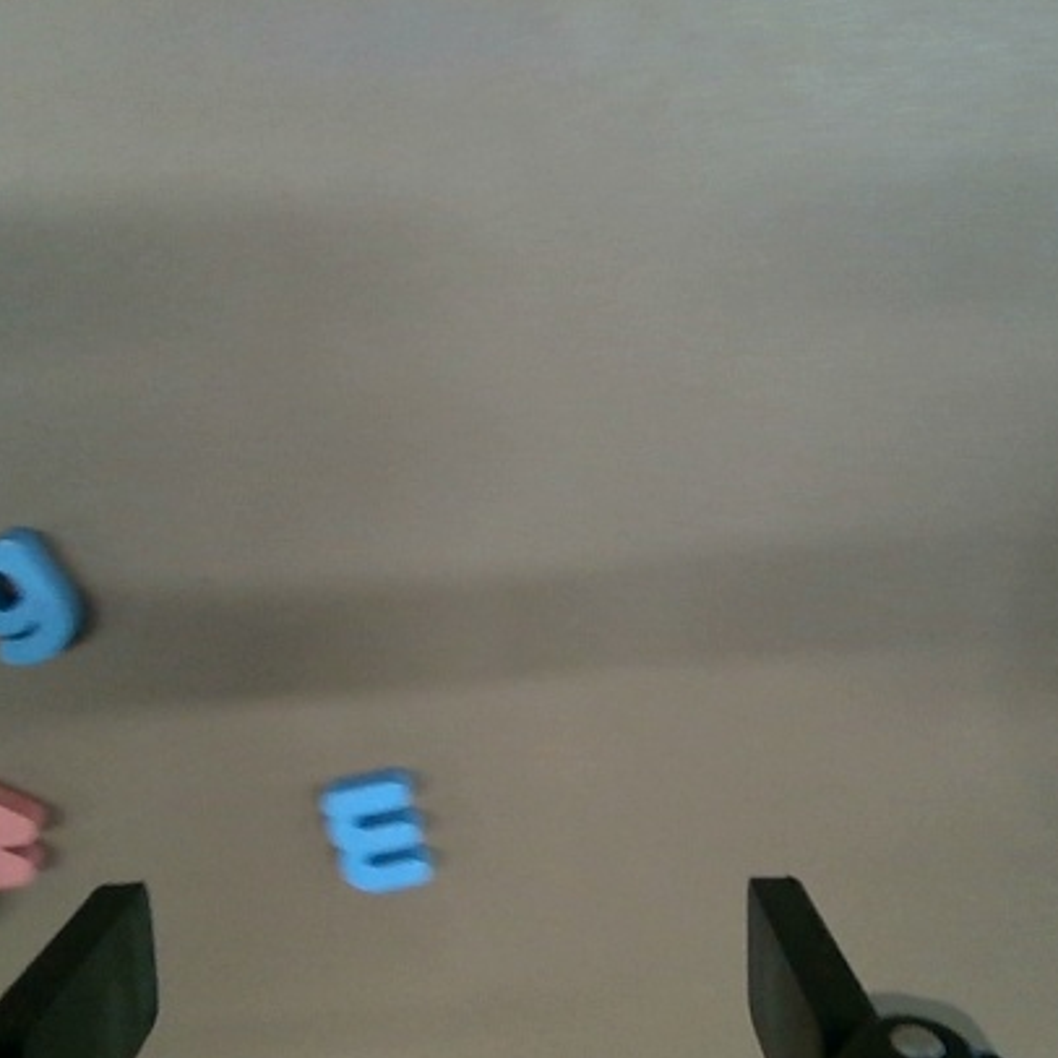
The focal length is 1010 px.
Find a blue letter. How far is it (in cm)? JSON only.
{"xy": [376, 829], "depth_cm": 28.9}
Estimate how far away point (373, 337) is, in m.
0.25
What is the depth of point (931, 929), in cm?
32.8
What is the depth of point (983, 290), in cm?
25.5
